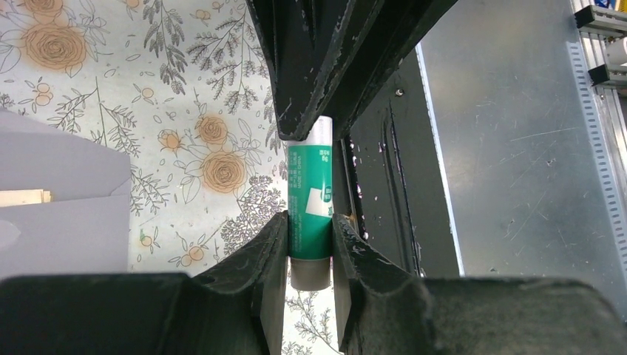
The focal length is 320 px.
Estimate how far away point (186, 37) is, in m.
0.307
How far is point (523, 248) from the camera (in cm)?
43.3
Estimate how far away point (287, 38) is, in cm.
11.7
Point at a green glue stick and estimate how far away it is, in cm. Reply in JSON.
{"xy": [310, 181], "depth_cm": 13.0}
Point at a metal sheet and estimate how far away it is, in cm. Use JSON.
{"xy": [534, 222], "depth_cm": 44.9}
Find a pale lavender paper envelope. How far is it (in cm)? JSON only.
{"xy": [63, 236], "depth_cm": 24.4}
